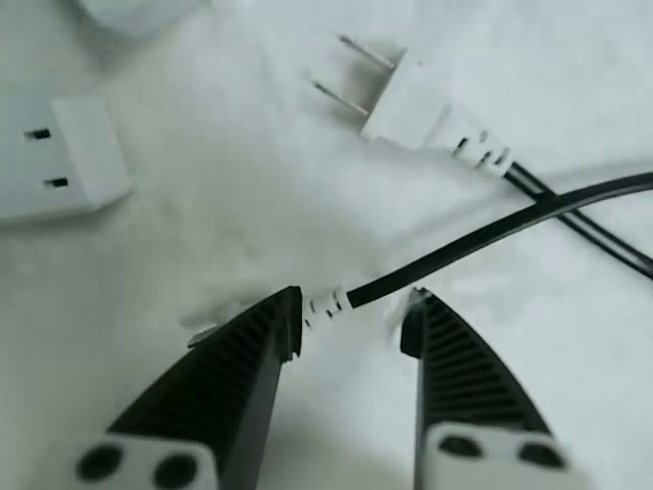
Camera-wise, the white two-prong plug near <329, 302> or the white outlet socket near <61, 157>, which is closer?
white outlet socket
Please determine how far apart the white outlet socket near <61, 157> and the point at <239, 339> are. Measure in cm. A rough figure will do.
6
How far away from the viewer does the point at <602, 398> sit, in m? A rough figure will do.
0.15
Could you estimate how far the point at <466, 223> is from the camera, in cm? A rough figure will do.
13
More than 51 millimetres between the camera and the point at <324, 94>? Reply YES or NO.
YES
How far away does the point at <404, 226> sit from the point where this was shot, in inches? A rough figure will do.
5
